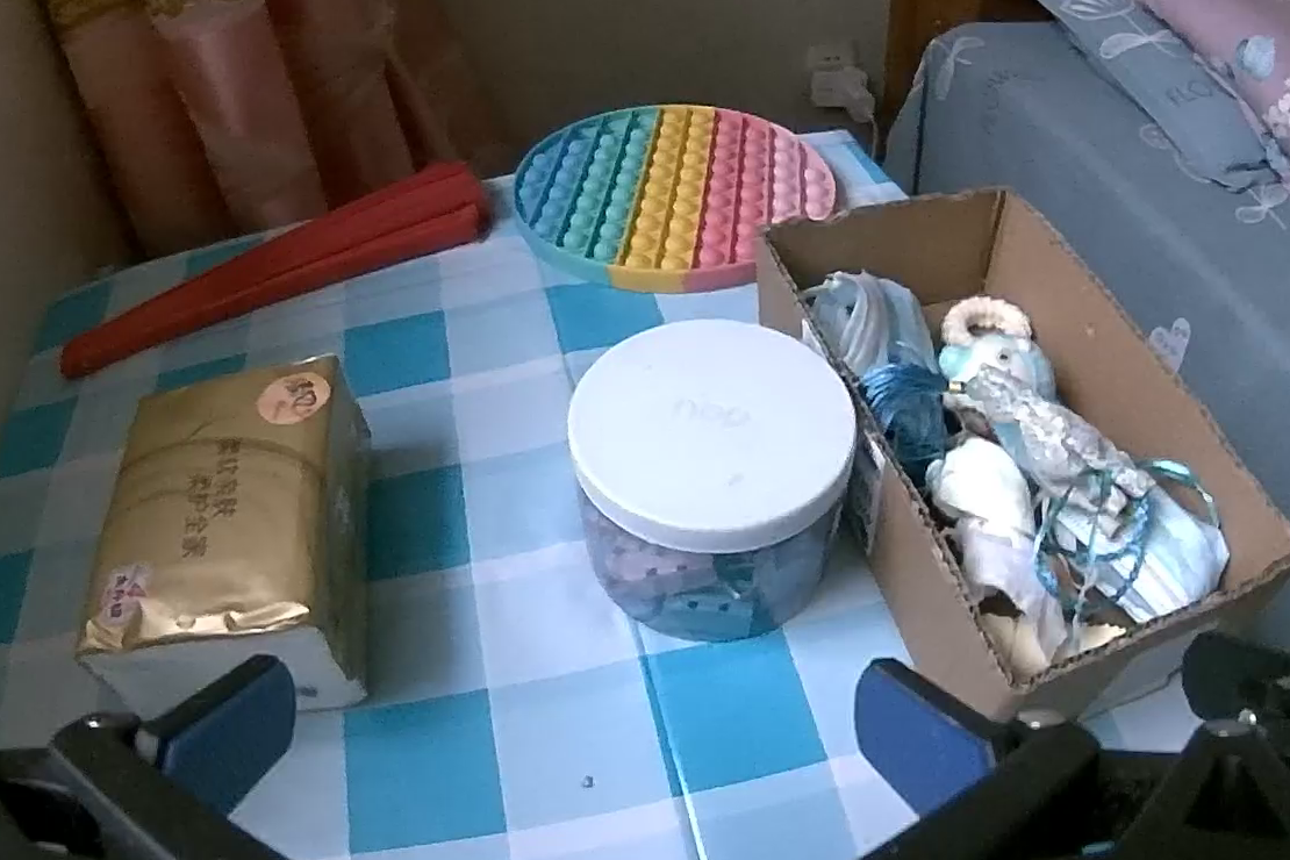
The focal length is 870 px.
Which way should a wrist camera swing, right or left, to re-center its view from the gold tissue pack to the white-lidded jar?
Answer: right
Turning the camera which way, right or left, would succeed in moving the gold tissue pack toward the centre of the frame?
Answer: left
